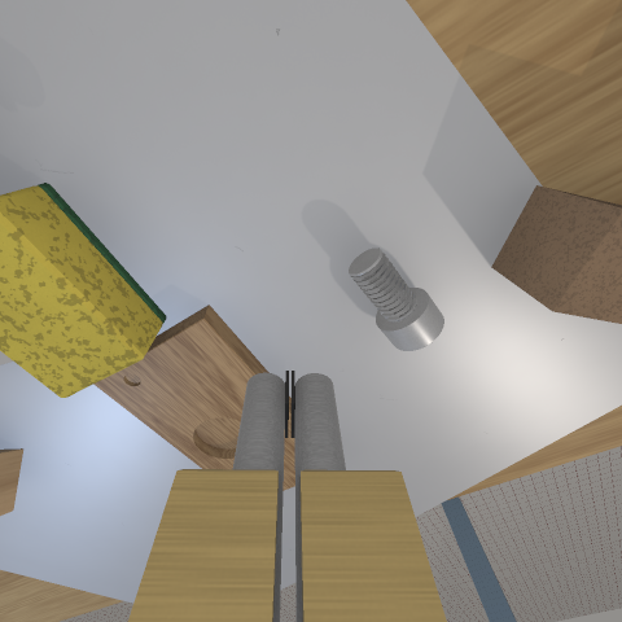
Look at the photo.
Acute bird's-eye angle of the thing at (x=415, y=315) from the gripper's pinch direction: 50 degrees
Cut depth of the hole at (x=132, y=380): 0.3 centimeters
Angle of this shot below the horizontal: 59 degrees
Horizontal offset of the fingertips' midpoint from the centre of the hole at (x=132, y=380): 11.0 centimeters
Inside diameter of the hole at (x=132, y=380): 1.0 centimeters
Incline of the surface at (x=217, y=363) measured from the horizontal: 0 degrees
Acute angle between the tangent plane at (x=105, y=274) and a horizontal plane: 89 degrees
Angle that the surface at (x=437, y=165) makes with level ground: 0 degrees
